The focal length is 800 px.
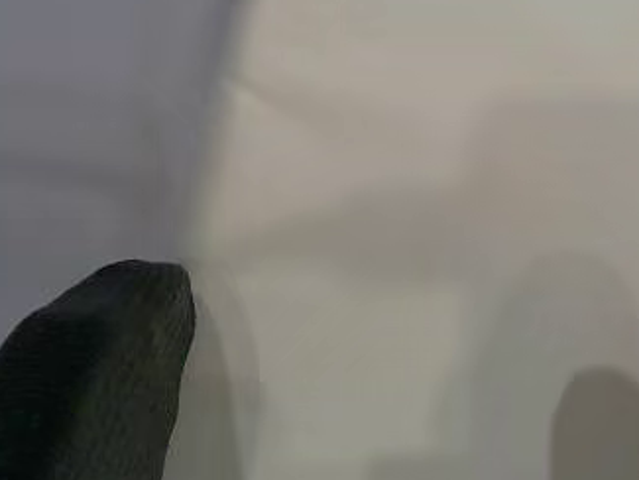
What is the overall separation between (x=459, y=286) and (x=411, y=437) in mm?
23

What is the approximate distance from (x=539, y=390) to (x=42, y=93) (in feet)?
0.286

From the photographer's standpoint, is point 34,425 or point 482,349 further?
point 482,349

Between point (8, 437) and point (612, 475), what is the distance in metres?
0.080

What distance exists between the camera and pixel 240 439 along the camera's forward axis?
0.353 ft

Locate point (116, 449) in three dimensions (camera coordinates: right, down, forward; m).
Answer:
(-0.019, 0.020, 0.076)

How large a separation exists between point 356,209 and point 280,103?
21mm

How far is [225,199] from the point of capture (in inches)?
4.70

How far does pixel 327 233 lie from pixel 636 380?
5.0 centimetres

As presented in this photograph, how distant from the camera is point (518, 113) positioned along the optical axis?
125mm

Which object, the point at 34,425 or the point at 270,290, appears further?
the point at 270,290

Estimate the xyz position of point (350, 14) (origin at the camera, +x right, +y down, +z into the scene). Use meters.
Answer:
(0.005, -0.037, 0.130)

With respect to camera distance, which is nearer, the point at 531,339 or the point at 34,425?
the point at 34,425

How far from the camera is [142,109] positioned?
0.408 feet

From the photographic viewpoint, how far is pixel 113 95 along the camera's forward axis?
125 mm

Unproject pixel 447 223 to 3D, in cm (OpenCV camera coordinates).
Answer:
(1.9, -0.2, 11.9)

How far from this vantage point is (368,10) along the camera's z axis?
130 mm

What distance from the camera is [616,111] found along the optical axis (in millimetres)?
126

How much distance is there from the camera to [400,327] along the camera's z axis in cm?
11.4

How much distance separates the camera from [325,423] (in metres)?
0.109
